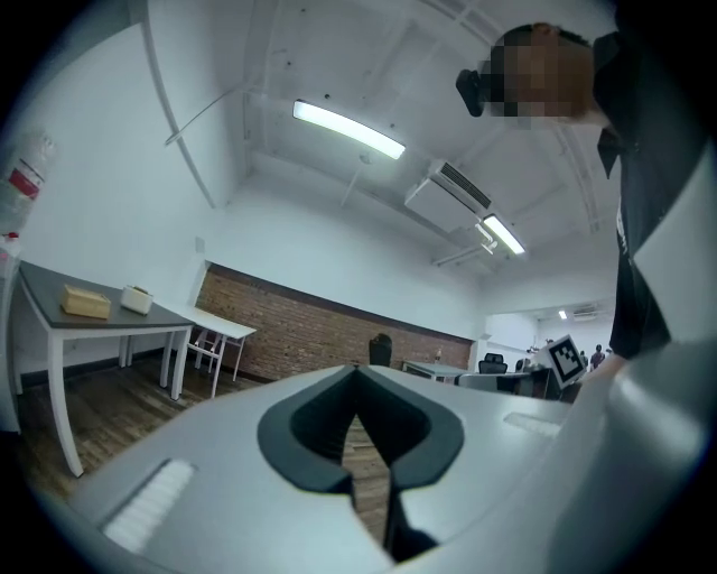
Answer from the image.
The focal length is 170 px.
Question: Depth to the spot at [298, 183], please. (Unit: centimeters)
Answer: Approx. 236.5 centimeters

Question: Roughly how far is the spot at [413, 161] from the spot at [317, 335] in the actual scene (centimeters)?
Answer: Approx. 262.6 centimeters

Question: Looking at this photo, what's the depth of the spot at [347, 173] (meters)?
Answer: Approx. 2.197 meters

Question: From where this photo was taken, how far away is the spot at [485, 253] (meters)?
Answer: Approx. 2.955 meters

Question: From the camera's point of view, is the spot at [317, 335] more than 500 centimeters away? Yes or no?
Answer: No

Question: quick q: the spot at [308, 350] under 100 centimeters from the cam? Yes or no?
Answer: No

